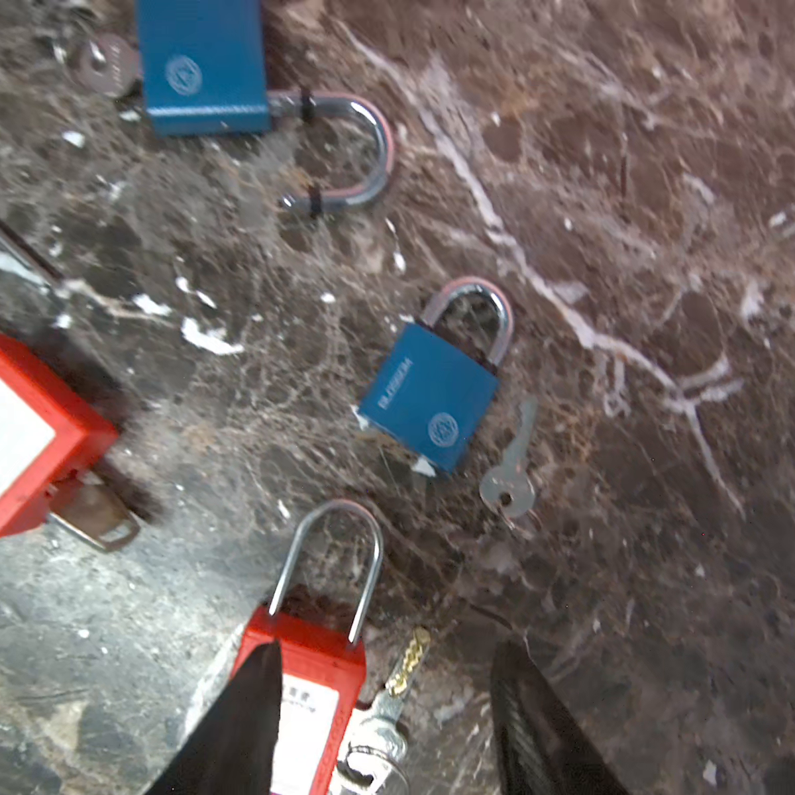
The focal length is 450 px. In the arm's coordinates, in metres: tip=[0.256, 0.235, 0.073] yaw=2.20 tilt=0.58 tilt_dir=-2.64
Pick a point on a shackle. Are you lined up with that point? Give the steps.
Shackle: pixel (328, 506)
Spot straight below the gripper: (363, 586)
Offset right in the picture ~ -0.011 m
Offset up in the picture ~ 0.027 m
Picture right, in the arm's axes = (cos(yaw), sin(yaw)) = (cos(2.20), sin(2.20)) = (-0.589, 0.808)
Picture up, in the arm's axes = (-sin(yaw), cos(yaw)) = (-0.808, -0.589)
Move = offset right * picture right + offset up * picture up = -0.011 * (-0.589, 0.808) + 0.027 * (-0.808, -0.589) = (-0.015, -0.025) m
Target = tip + move = (0.256, 0.235) + (-0.015, -0.025) = (0.241, 0.210) m
Length of the move = sqrt((-0.015)**2 + (-0.025)**2) = 0.029 m
Lined up (within 0.02 m)? 0.029 >= 0.02, so no
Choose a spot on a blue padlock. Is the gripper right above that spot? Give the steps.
Blue padlock: pixel (430, 395)
Spot straight below the gripper: (363, 586)
Offset right in the picture ~ 0.021 m
Offset up in the picture ~ 0.060 m
Picture right, in the arm's axes = (cos(yaw), sin(yaw)) = (cos(2.20), sin(2.20)) = (-0.589, 0.808)
Picture up, in the arm's axes = (-sin(yaw), cos(yaw)) = (-0.808, -0.589)
Move = offset right * picture right + offset up * picture up = 0.021 * (-0.589, 0.808) + 0.060 * (-0.808, -0.589) = (-0.061, -0.018) m
Target = tip + move = (0.256, 0.235) + (-0.061, -0.018) = (0.195, 0.217) m
Length of the move = sqrt((-0.061)**2 + (-0.018)**2) = 0.064 m
Lined up (within 0.02 m)? 0.064 >= 0.02, so no
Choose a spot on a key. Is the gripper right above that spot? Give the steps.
Key: pixel (505, 484)
Spot straight below the gripper: (363, 586)
Offset right in the picture ~ 0.051 m
Offset up in the picture ~ 0.032 m
Picture right, in the arm's axes = (cos(yaw), sin(yaw)) = (cos(2.20), sin(2.20)) = (-0.589, 0.808)
Picture up, in the arm's axes = (-sin(yaw), cos(yaw)) = (-0.808, -0.589)
Move = offset right * picture right + offset up * picture up = 0.051 * (-0.589, 0.808) + 0.032 * (-0.808, -0.589) = (-0.056, 0.022) m
Target = tip + move = (0.256, 0.235) + (-0.056, 0.022) = (0.200, 0.257) m
Length of the move = sqrt((-0.056)**2 + 0.022**2) = 0.060 m
Lined up (within 0.02 m)? 0.060 >= 0.02, so no
